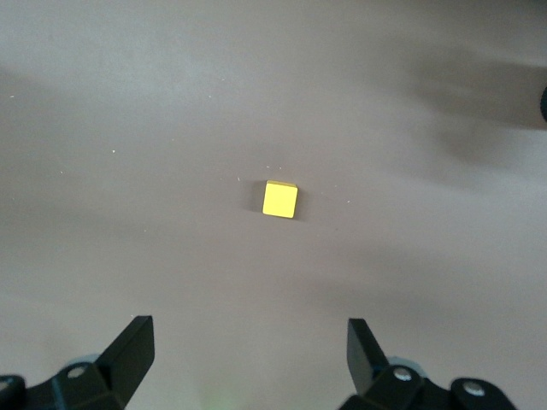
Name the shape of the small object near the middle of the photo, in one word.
Cube
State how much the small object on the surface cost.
Can't tell from the photo.
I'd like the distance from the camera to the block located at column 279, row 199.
I'd estimate 52.1 cm.
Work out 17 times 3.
It's 51.
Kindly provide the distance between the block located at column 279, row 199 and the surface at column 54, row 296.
About 47.1 cm apart.
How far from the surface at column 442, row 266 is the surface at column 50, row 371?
Straight line: 77.5 cm.
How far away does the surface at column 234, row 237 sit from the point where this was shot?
The camera is 58.7 cm from the surface at column 234, row 237.
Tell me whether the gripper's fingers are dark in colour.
Yes, the gripper's fingers are black.
